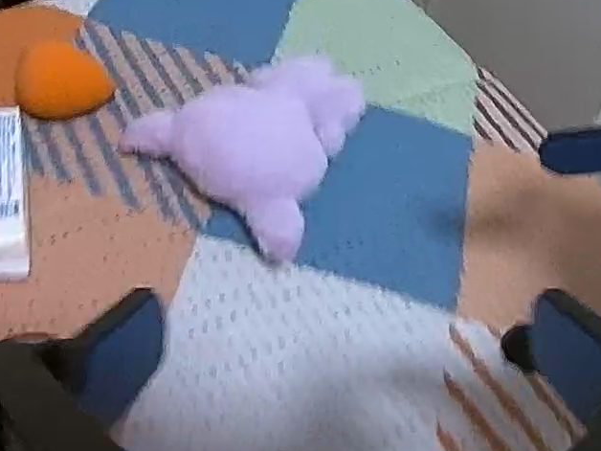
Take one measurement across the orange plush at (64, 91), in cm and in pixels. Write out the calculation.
Actual span ~ 4.0 cm
Edge pixels: (64, 41), (64, 120)
Span in the image = 120 - 41 = 79 px
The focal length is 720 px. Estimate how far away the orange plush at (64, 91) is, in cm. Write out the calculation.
Depth = focal length * actual span / span in the image = 720 * 4.0 / 79 = 36.5 cm
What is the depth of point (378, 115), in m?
0.402
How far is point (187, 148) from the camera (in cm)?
32.6
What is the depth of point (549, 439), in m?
0.281
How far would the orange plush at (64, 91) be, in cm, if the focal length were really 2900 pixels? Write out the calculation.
Depth = focal length * actual span / span in the image = 2900 * 4.0 / 79 = 146.8 cm
